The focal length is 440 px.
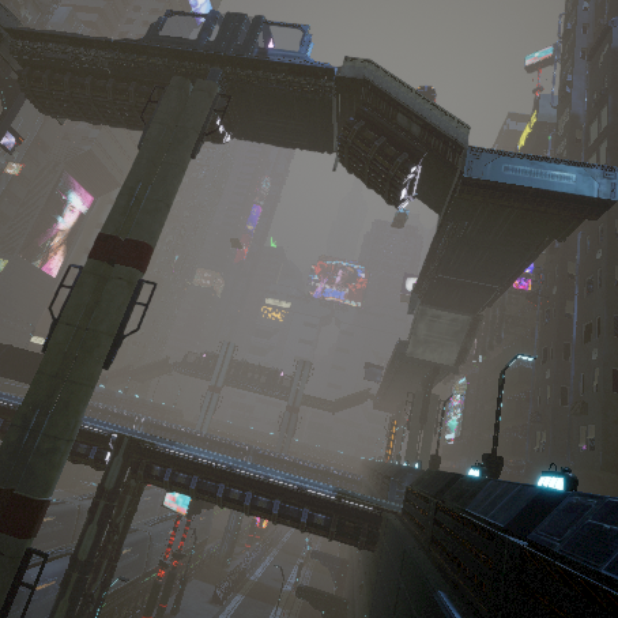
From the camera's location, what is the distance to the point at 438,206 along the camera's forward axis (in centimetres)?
2189

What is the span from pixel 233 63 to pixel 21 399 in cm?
2219

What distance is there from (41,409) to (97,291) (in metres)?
4.32

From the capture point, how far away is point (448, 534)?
1027 cm

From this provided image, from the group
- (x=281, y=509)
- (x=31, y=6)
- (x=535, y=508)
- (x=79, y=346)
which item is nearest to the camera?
(x=535, y=508)

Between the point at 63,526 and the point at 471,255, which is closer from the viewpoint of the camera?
the point at 471,255

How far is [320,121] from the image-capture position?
22.1m

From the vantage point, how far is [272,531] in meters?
65.1

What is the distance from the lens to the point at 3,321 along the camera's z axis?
193 ft

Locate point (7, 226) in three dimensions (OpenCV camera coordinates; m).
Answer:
(-41.16, -11.46, 59.32)

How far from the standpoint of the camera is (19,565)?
13.5 metres

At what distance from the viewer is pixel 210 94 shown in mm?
18412

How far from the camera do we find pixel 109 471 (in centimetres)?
2125

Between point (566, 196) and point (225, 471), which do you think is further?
point (225, 471)

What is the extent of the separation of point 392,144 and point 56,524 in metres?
36.2

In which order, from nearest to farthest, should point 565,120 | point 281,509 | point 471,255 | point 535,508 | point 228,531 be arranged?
point 535,508 < point 281,509 < point 471,255 < point 565,120 < point 228,531

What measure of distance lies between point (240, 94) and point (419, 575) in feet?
70.1

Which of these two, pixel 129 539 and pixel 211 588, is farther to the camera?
pixel 211 588

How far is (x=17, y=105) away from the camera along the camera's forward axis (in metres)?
28.2

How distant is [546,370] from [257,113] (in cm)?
2506

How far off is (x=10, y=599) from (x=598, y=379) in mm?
26401

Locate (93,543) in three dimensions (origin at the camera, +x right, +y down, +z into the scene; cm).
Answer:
(-975, 1054, 2035)

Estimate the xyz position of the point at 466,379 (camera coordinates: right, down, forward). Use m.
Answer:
(20.15, 8.75, 56.06)
